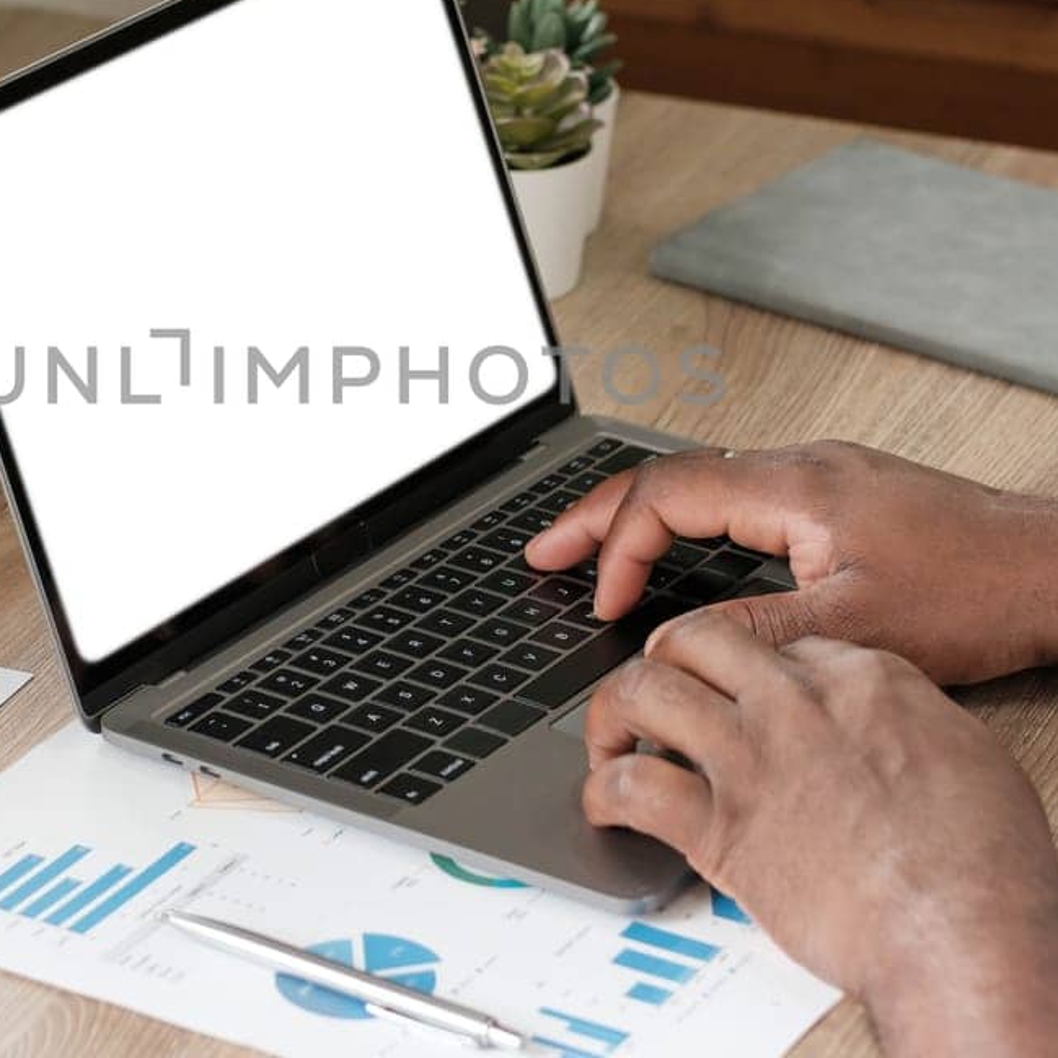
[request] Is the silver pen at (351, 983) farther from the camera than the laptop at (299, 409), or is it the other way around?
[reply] laptop
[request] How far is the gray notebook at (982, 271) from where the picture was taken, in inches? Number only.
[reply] 65.7
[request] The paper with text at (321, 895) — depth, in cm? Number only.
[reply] 128.1
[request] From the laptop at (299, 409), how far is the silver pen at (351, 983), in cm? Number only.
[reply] 26.3
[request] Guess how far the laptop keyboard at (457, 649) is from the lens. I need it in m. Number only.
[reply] 1.394
